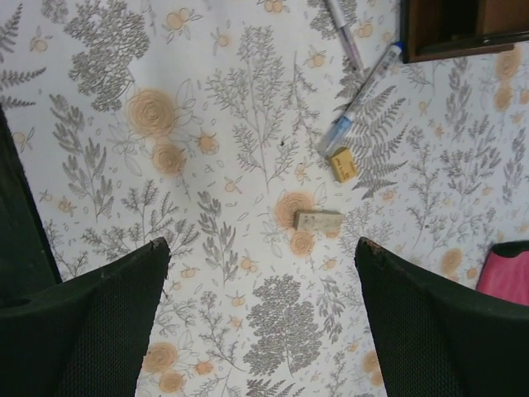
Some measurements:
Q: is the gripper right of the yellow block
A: No
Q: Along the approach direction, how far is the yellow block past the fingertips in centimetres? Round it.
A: About 17 centimetres
